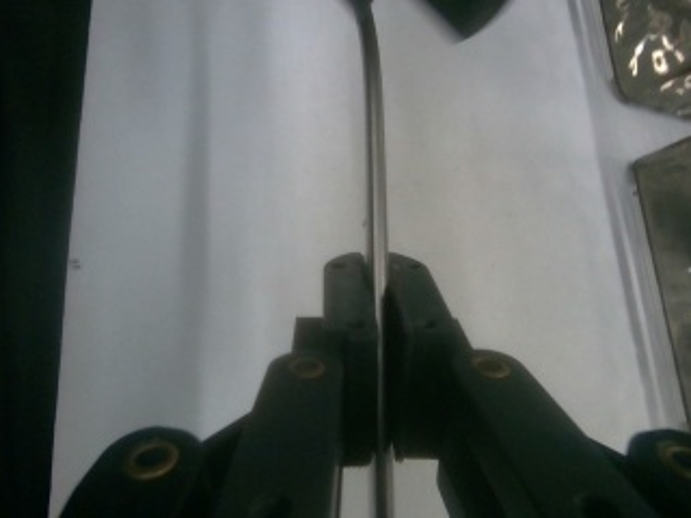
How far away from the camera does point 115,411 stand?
126 mm

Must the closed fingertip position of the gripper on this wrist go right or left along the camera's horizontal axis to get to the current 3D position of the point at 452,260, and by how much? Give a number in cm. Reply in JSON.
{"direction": "right", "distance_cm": 3.8}

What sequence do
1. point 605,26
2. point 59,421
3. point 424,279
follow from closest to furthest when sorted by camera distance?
point 424,279 → point 59,421 → point 605,26

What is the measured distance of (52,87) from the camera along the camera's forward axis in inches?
5.57

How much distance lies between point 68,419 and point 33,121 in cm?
8.8

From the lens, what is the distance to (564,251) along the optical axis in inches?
8.70

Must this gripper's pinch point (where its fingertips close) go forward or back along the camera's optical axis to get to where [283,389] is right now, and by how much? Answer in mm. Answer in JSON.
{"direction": "back", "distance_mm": 48}

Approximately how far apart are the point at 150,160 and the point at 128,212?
0.74 inches

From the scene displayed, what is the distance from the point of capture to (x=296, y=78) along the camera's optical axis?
0.179 meters

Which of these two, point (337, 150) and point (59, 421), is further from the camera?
point (337, 150)

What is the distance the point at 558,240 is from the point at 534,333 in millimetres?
49

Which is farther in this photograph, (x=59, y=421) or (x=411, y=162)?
(x=411, y=162)

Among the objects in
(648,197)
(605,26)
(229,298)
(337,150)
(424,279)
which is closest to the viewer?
(424,279)

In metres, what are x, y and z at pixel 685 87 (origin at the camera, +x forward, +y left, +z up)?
(0.257, -0.183, 0.093)

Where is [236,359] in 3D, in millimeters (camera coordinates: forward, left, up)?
(144, 34, -31)

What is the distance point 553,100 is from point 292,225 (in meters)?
0.166

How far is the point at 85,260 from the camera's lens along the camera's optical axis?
0.432 feet

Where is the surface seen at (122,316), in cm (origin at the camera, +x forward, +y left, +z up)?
(13.3, 6.4, -1.6)

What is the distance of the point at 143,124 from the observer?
14.9cm

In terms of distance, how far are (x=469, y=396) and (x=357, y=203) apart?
0.390 feet

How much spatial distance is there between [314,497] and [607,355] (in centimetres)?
21.0

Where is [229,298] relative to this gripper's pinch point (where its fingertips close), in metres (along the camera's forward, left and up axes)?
(0.035, 0.042, -0.006)

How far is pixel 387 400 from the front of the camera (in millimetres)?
85

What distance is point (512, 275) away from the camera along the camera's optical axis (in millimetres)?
203

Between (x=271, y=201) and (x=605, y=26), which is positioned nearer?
(x=271, y=201)

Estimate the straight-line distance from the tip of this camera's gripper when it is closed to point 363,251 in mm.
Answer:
62

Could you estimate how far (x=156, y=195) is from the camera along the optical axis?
0.477 ft
